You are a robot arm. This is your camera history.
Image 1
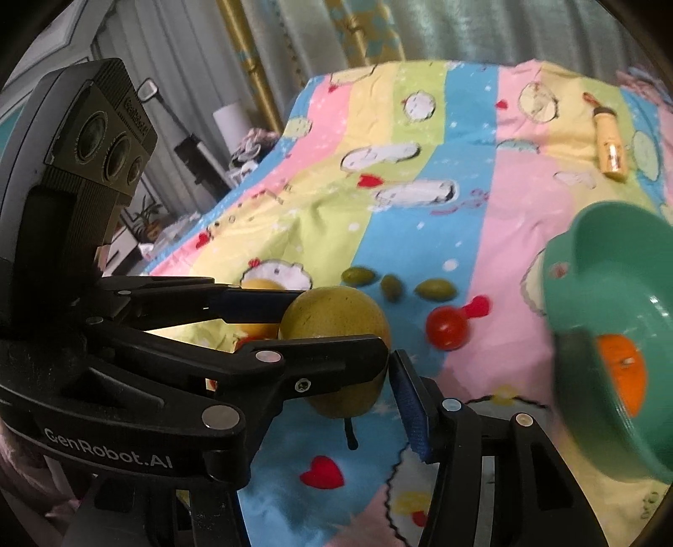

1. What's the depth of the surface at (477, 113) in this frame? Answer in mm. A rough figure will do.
393
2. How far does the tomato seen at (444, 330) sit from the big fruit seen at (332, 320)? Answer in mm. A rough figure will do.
95
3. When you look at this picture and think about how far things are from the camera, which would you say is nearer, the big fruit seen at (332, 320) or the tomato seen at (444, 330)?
big fruit
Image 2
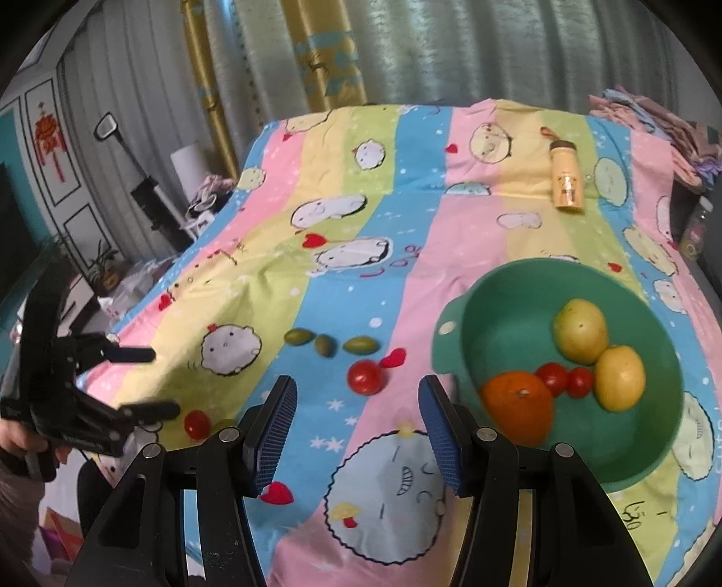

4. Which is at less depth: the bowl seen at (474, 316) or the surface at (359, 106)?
bowl seen at (474, 316)
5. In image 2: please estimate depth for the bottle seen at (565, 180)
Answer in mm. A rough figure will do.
371
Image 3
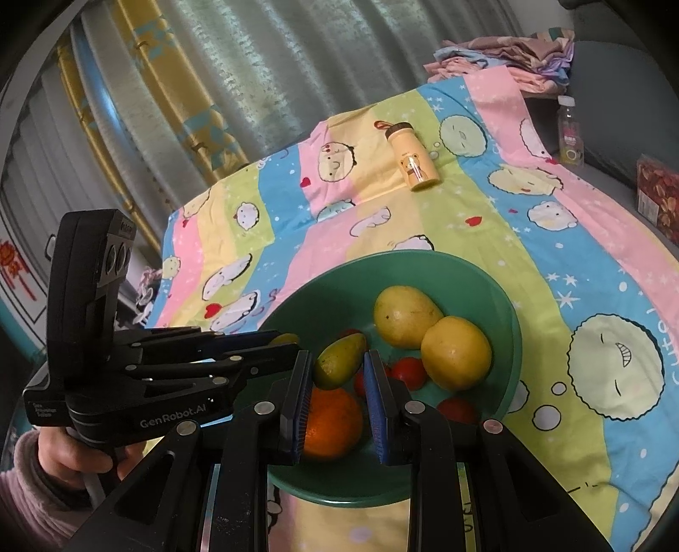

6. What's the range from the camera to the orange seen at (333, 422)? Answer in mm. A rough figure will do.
163
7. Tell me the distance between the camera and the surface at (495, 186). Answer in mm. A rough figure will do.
384
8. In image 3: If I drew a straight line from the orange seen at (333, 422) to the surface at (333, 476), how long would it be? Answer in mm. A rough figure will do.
42
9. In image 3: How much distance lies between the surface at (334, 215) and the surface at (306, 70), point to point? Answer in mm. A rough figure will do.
700
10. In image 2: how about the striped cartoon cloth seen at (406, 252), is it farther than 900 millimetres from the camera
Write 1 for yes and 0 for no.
0
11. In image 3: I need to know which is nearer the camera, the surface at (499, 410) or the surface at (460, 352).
surface at (499, 410)
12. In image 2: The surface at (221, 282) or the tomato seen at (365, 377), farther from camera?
surface at (221, 282)
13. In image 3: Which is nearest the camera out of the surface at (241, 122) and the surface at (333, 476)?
surface at (333, 476)
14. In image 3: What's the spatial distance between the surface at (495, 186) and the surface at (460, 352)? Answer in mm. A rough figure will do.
378
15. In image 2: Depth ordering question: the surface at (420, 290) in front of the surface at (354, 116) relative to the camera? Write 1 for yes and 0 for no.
1
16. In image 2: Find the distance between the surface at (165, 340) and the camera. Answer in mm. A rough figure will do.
343
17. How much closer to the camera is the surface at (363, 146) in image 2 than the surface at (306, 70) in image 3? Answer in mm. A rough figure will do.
152
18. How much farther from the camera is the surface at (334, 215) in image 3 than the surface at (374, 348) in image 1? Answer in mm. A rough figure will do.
463
